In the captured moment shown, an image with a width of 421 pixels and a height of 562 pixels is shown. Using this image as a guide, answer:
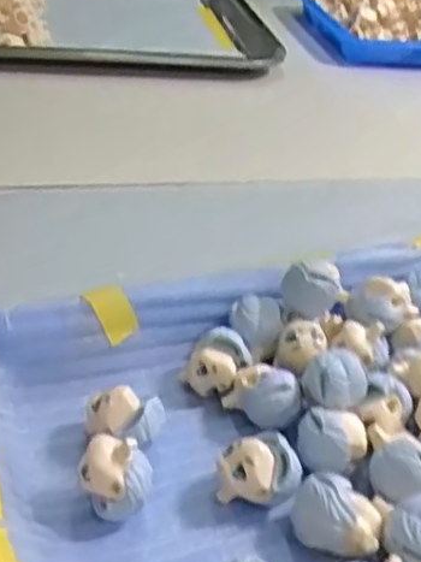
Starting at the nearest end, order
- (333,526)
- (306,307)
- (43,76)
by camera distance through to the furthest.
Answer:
(333,526) < (306,307) < (43,76)

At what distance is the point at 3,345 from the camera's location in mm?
289

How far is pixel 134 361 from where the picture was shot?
311 millimetres

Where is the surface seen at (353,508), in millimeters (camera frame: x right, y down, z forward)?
(46, 74, 248)

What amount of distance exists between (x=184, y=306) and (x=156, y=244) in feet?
0.575

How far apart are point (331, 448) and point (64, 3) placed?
622 mm

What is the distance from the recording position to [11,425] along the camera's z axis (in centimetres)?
27.7

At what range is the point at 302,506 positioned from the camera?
252 mm

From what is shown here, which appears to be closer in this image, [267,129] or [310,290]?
[310,290]

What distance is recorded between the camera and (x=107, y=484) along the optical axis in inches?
9.50

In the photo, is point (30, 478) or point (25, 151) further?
point (25, 151)

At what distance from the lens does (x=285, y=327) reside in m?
0.311

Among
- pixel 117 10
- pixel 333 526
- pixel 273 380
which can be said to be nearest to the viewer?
pixel 333 526

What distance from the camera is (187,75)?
23.77 inches

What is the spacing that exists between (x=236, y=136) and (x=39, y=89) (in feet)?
0.644

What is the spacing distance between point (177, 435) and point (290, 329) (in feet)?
0.207

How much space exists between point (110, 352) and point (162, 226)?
0.189m

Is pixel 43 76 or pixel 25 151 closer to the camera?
pixel 43 76

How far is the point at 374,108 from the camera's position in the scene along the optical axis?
722 millimetres

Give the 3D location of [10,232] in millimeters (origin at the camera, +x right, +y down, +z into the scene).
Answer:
(-121, -29, 445)

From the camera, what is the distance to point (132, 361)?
1.019 ft

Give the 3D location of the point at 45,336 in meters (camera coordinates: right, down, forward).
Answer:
(-0.066, 0.022, 0.295)

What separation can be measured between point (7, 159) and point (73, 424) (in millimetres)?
420
